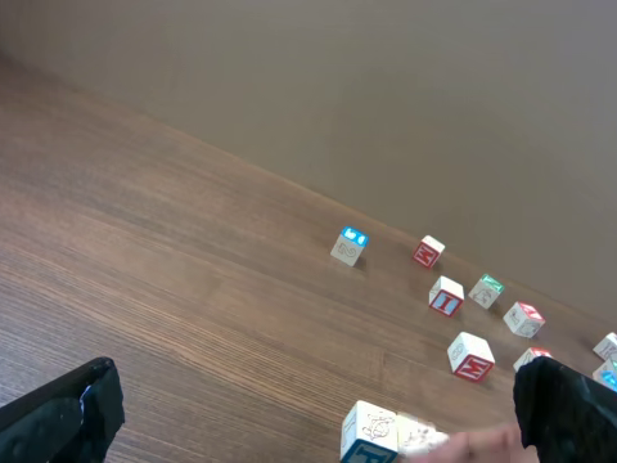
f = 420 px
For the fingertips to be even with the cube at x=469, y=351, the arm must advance 23.7 cm.
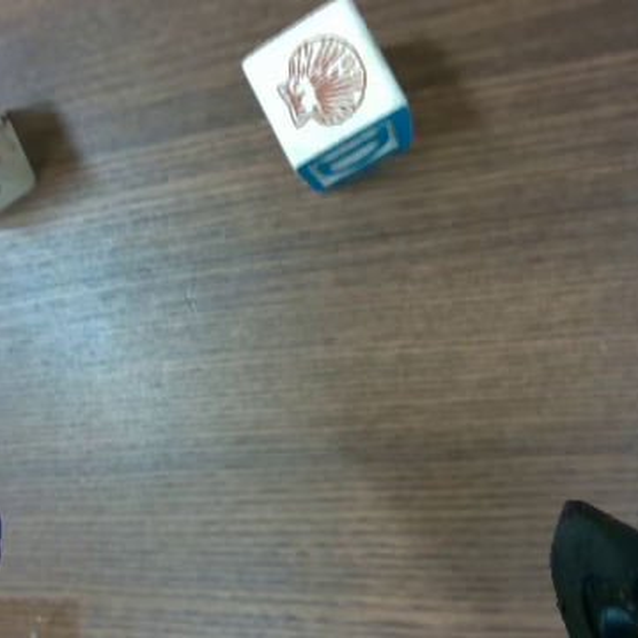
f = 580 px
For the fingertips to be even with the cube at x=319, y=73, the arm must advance 7.3 cm.
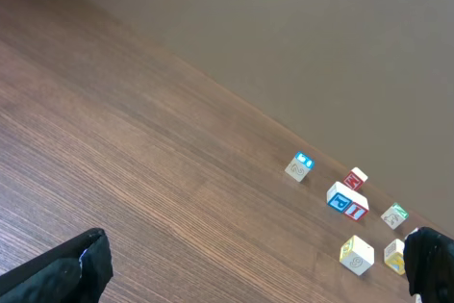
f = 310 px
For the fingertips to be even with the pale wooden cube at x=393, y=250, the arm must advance 25.4 cm.
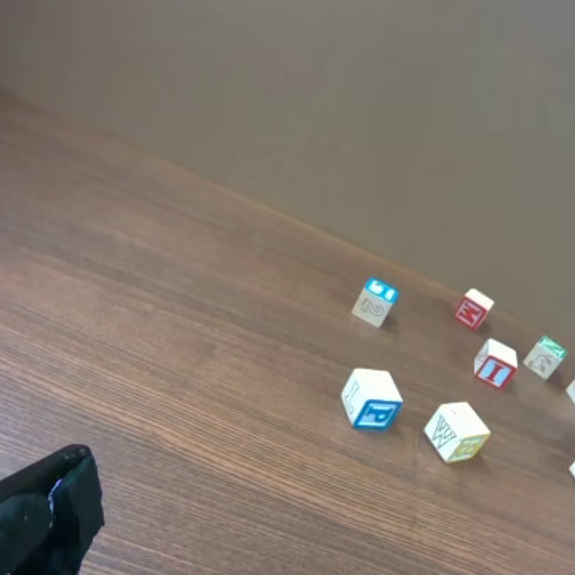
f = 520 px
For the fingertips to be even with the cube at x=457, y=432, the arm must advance 21.3 cm.
